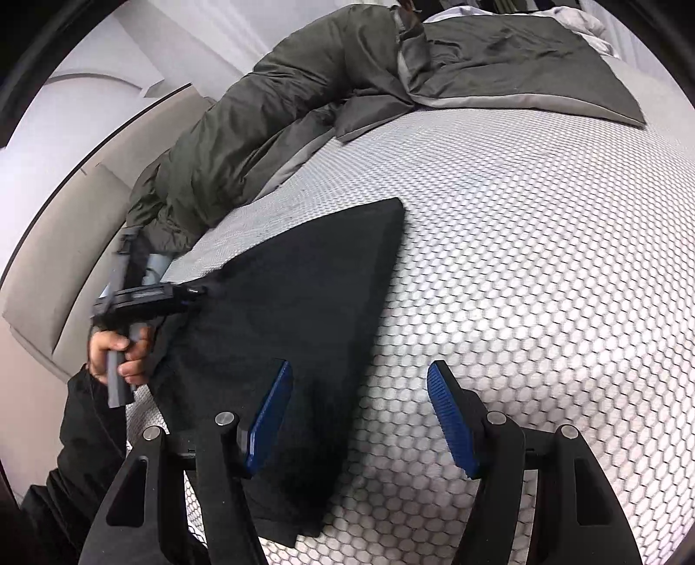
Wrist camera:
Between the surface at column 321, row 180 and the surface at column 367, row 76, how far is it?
The surface at column 367, row 76 and the surface at column 321, row 180 are 29.5 cm apart.
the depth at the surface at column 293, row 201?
In this image, the depth of the surface at column 293, row 201 is roughly 46.6 cm.
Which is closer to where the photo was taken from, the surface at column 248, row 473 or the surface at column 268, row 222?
Looking at the surface at column 248, row 473 and the surface at column 268, row 222, the camera sits closer to the surface at column 248, row 473.
